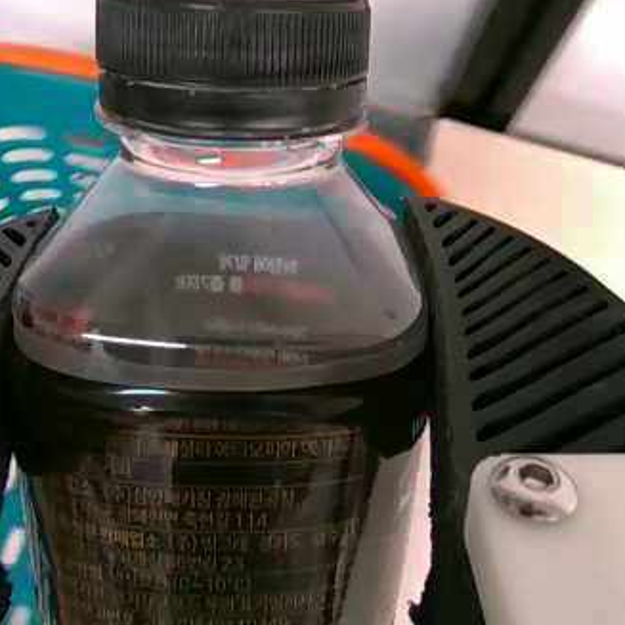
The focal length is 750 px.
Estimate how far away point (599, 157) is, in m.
0.455
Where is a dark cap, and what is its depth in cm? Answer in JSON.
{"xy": [207, 56], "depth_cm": 9.2}
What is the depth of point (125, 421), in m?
0.087
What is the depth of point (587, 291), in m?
0.100
